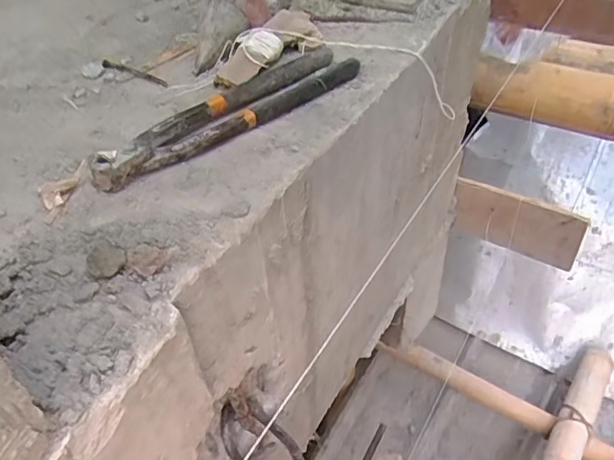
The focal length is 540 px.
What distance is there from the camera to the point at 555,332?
5.138ft

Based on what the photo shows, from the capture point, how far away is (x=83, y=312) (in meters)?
0.268

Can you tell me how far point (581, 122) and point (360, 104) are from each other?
63.1cm

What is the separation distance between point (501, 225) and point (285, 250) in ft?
1.775

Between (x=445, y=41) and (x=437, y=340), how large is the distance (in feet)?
4.396

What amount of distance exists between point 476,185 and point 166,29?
1.702 feet

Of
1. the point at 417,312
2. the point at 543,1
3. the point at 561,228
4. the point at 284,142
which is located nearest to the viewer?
the point at 284,142

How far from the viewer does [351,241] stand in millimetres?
480

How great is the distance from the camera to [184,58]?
45.2cm

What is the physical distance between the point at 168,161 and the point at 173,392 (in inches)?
5.94

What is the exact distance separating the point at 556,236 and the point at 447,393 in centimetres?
99.2

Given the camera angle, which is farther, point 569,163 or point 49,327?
point 569,163

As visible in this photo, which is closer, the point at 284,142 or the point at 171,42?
the point at 284,142

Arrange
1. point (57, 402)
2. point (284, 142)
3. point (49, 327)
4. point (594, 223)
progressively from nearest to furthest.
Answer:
1. point (57, 402)
2. point (49, 327)
3. point (284, 142)
4. point (594, 223)

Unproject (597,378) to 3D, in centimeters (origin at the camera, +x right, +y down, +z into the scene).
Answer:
(76.5, 39.2, 141.2)

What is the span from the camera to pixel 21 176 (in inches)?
13.82

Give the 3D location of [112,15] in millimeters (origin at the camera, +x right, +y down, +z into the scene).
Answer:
(-196, -216, 539)

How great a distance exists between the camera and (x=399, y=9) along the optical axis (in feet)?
1.633

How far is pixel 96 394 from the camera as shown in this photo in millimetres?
234

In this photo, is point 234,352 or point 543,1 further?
point 543,1

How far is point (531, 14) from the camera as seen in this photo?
0.622m

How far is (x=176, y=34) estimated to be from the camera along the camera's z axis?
0.494m

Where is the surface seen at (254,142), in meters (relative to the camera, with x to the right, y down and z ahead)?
(-0.036, -0.060, 0.365)
